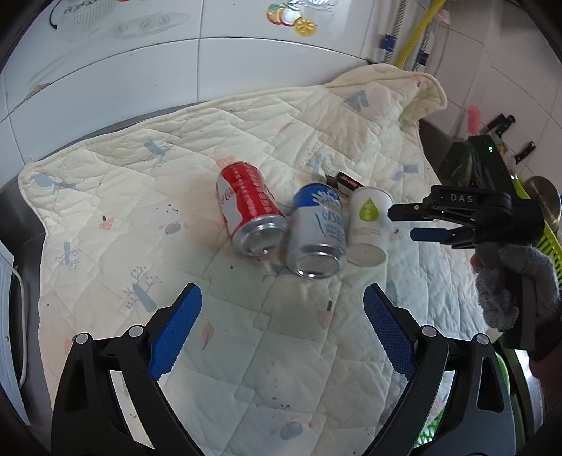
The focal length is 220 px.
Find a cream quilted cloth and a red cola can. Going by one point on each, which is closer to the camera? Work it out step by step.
Cream quilted cloth: pixel (283, 366), depth ≈ 17.7 cm
Red cola can: pixel (256, 225), depth ≈ 21.0 cm
Compare the depths: 17.7 < 21.0
Closer: cream quilted cloth
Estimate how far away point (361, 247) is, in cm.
23.7
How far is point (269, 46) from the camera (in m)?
0.256
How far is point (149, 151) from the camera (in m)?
0.252
